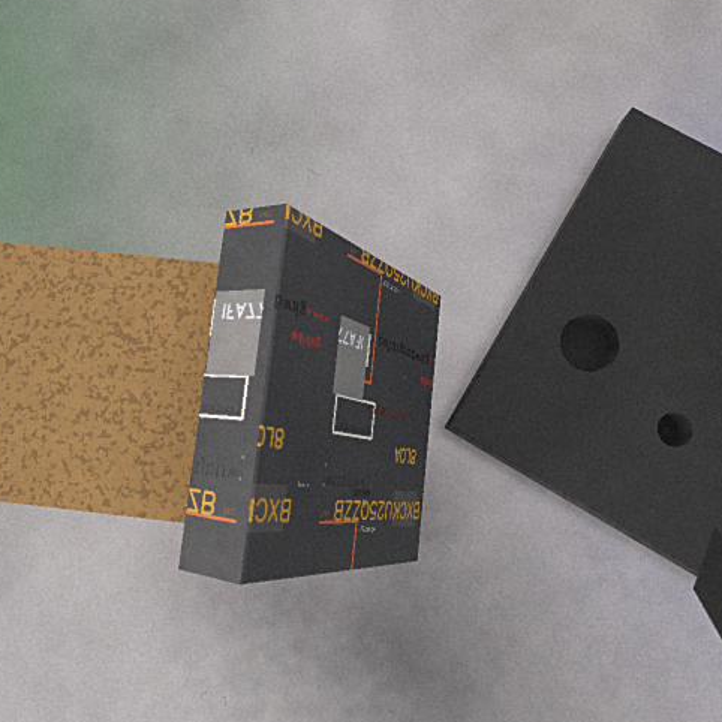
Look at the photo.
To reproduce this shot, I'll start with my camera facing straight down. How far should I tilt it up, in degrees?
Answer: 8
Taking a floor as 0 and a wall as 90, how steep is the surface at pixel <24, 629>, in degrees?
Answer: 0
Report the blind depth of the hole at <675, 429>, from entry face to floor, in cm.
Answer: 0.9
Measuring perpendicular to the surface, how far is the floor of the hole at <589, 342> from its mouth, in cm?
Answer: 0.9
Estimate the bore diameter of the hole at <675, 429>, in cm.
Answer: 1.0
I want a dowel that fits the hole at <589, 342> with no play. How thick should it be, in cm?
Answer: 1.7
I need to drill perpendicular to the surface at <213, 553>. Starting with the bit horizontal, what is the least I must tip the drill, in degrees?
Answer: 59
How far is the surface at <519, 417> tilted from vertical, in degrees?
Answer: 90
